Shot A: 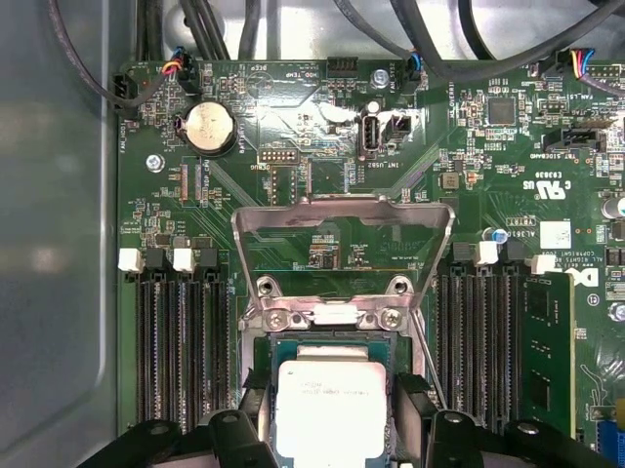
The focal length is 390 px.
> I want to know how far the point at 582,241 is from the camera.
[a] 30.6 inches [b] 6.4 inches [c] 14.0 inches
[b]
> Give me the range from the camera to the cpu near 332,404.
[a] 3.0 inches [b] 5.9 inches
[b]
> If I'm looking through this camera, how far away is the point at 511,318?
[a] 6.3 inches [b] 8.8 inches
[a]
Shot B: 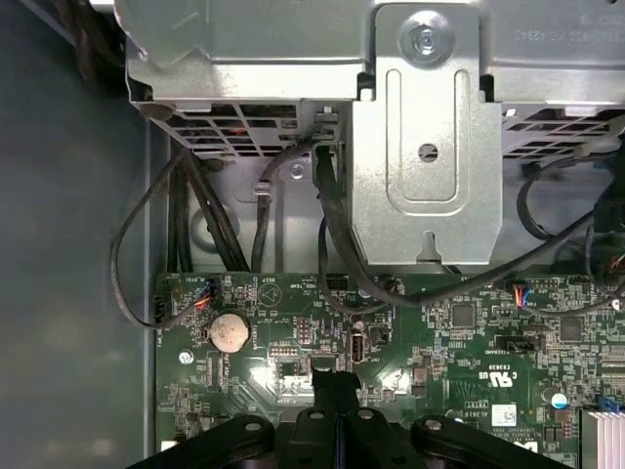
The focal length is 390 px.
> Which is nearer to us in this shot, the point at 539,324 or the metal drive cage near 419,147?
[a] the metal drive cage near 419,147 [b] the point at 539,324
[a]
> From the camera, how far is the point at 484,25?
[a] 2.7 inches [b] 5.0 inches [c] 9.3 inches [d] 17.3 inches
[b]
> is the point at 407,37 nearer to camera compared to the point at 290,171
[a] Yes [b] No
[a]
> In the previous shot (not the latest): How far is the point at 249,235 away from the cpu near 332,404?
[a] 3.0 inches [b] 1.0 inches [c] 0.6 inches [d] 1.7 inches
[a]
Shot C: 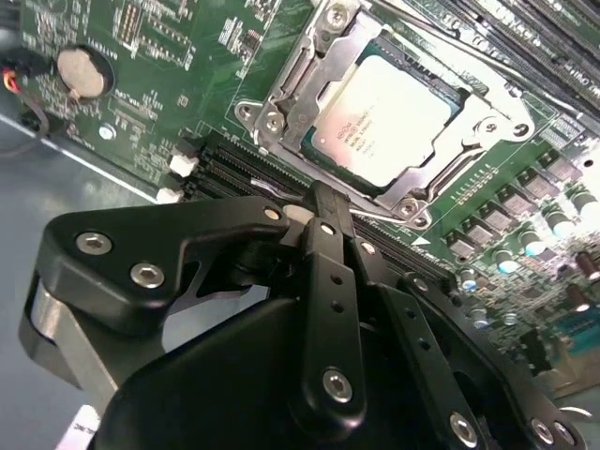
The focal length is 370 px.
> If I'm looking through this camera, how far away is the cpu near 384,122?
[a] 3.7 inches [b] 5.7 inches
[b]
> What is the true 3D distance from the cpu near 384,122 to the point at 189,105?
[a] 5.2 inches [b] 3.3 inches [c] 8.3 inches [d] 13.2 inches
[b]
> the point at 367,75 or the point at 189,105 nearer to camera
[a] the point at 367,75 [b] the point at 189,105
[a]
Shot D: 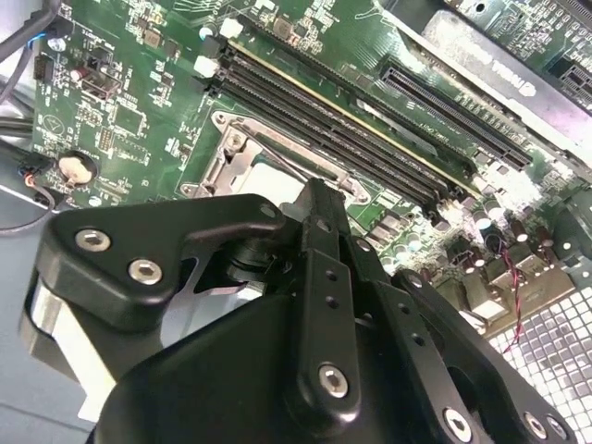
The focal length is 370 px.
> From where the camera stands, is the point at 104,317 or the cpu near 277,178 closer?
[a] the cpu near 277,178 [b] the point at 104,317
[b]
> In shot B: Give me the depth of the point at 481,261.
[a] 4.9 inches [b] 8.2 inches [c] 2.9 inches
[a]
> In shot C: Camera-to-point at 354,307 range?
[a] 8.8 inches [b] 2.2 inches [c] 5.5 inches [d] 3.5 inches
[d]
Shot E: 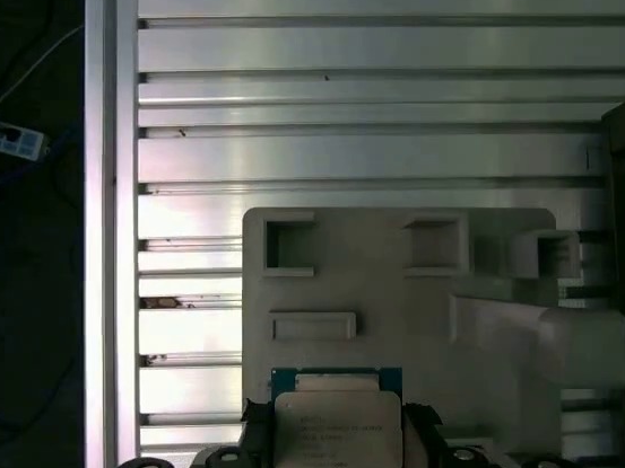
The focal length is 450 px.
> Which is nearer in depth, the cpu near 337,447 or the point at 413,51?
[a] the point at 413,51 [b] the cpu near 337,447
[b]
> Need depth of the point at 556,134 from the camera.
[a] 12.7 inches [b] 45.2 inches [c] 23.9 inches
[a]
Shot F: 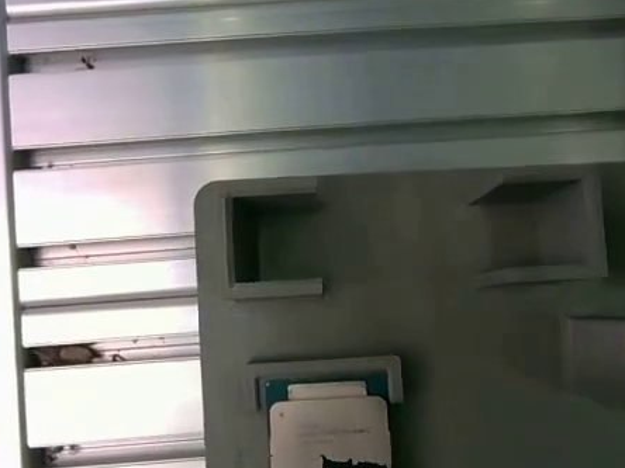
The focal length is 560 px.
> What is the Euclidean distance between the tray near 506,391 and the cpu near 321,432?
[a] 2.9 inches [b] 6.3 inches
[a]
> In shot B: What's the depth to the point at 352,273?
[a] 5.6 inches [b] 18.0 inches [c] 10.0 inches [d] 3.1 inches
[a]
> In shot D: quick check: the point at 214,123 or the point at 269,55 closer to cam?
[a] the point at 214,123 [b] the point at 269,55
[b]
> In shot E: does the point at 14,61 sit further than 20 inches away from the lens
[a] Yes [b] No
[a]
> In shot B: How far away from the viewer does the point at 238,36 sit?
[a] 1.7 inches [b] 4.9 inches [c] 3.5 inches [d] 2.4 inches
[b]
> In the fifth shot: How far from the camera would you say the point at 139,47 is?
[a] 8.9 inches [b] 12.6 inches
[b]
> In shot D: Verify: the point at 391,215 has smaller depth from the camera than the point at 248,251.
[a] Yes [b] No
[b]
